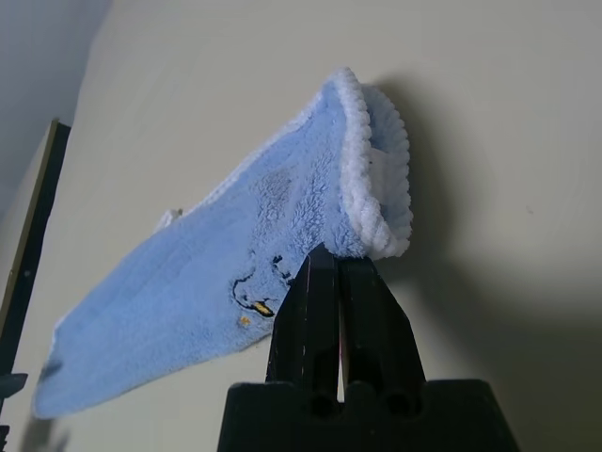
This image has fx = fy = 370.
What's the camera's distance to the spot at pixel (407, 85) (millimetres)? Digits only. 170
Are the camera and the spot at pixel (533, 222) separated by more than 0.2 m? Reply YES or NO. NO.
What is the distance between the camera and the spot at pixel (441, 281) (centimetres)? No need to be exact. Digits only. 13
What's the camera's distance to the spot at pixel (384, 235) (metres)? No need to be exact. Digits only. 0.11
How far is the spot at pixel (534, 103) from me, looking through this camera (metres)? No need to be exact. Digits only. 0.13
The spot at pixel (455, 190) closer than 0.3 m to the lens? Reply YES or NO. YES.
